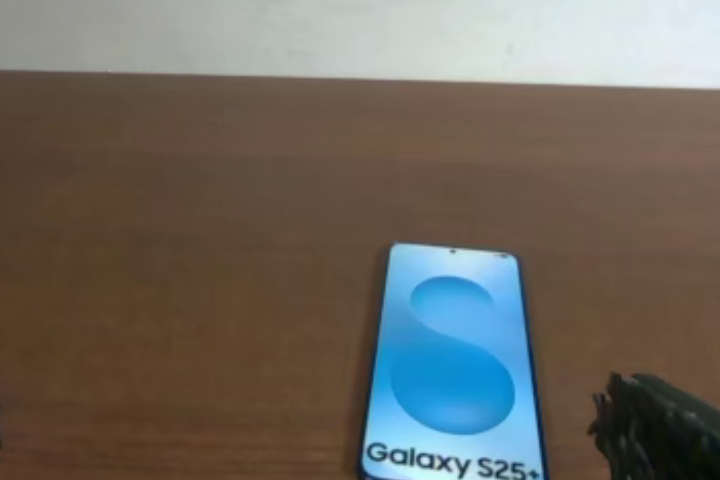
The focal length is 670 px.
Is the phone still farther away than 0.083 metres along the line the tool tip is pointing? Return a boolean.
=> True
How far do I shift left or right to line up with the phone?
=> Right 0.062 metres
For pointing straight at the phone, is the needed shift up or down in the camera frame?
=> Down
